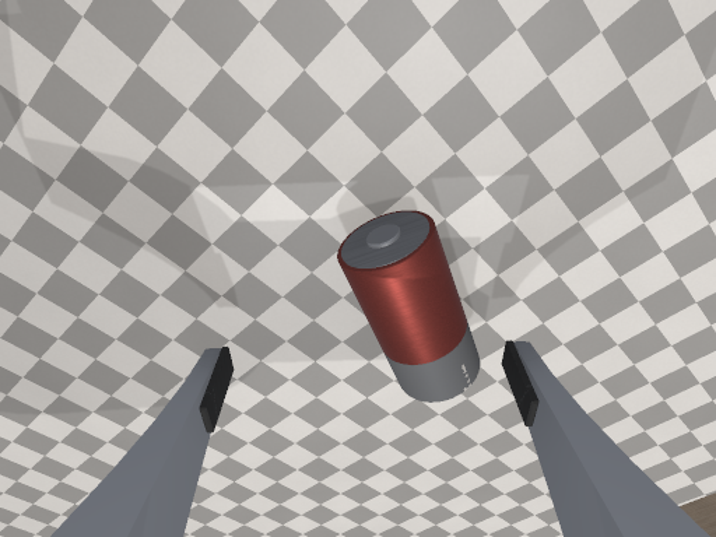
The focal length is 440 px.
Q: what is distance of the battery at pixel (411, 304) to the camera
Roughly is fine. Write numbers in words.
A: eleven centimetres
Q: Nearer to camera: the spot at (378, 74), or the spot at (196, 237)?
A: the spot at (378, 74)
Q: How far would I have to move to get from the battery at pixel (411, 304) to the spot at (354, 27) in a straight line? Roughly is fine. Write numbers in words.
A: six centimetres
Q: Could you tell me how far apart the spot at (202, 73) and the spot at (196, 237) really are? Roughly is fine. Write numbers in words.
A: four centimetres
Q: Estimate how far the spot at (571, 174) lies from the spot at (368, 505) in the physical scene. Roughly is fine. Write numbers in words.
A: seventeen centimetres
Q: Which one's further back, the spot at (354, 27) or the spot at (636, 183)?
A: the spot at (636, 183)
Q: Please report the distance between the lens and the spot at (571, 174). Roughly is fine. Write numbers in words.
A: twelve centimetres
